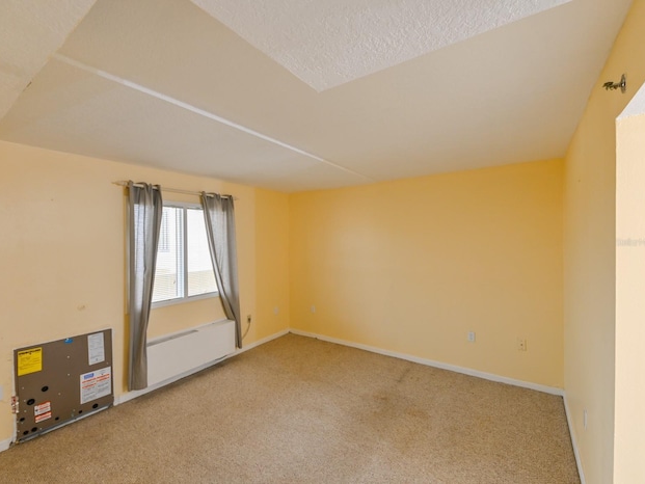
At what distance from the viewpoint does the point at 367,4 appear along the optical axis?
0.88 metres

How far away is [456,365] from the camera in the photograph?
11.0ft

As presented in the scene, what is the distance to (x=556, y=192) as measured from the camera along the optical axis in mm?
2813

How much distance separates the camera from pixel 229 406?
268cm

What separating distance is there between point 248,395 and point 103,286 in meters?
1.71

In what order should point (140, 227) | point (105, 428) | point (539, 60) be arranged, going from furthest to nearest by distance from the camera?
1. point (140, 227)
2. point (105, 428)
3. point (539, 60)

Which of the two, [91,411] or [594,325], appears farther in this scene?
[91,411]

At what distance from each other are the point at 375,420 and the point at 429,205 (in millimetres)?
2379

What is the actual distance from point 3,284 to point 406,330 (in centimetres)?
385

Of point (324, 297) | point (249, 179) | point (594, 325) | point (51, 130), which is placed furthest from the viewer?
point (324, 297)

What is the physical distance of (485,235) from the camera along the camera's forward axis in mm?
3181

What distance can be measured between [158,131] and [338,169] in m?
1.77

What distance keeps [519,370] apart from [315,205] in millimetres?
3240

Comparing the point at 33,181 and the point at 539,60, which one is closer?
the point at 539,60

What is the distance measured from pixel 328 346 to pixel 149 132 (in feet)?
11.1

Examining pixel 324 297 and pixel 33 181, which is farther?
pixel 324 297

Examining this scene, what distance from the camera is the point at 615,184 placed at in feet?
3.80

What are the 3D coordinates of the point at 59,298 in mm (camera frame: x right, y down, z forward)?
(-2188, 471, 2441)

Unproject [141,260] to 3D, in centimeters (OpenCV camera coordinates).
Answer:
(-177, 18, 287)

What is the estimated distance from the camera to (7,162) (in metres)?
2.19

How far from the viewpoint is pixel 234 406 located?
105 inches

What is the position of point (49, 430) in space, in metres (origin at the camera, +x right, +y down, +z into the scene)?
(-2.18, 1.51, 2.34)

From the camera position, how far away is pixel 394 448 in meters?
2.12
